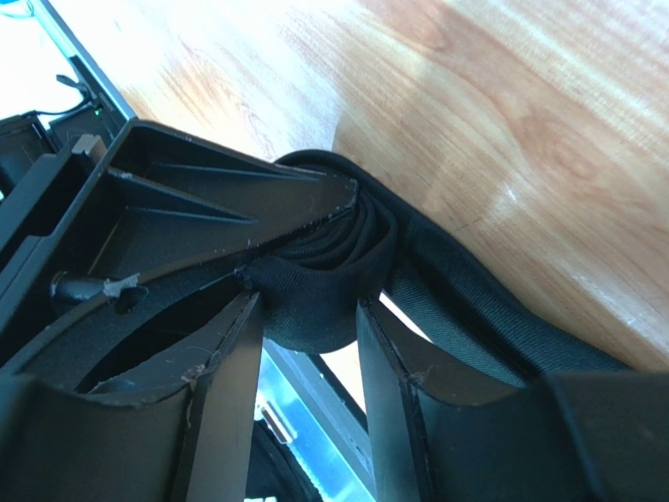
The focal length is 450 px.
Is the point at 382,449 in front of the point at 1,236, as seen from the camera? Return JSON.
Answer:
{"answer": true}
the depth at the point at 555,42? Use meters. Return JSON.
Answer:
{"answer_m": 0.083}
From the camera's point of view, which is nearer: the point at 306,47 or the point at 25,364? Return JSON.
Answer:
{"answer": "point at 25,364"}
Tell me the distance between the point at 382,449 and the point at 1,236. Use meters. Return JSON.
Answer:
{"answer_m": 0.117}
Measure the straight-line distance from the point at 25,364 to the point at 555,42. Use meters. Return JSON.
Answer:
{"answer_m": 0.129}
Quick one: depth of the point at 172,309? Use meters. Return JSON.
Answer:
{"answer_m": 0.145}
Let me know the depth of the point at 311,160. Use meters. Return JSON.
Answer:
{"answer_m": 0.165}
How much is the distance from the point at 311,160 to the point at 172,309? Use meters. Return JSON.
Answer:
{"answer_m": 0.072}
